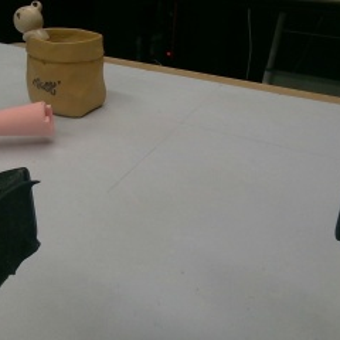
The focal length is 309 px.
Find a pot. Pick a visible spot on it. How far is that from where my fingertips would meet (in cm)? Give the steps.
Where the fingertips would meet: pixel (183, 187), depth ~ 11.2 cm
Pot: pixel (65, 72), depth ~ 29.9 cm
Ahead = object depth - fingertip depth = 29.9 - 11.2 = 18.7 cm
Right of the fingertips ~ -10.0 cm
Down from the fingertips ~ -10.1 cm
Distance = sqrt(ahead**2 + right**2 + down**2) = sqrt(18.7**2 + (-10.0)**2 + (-10.1)**2) = 23.5 cm
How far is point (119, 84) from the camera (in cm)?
42.1
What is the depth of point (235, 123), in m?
0.33
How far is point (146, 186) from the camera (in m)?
0.23
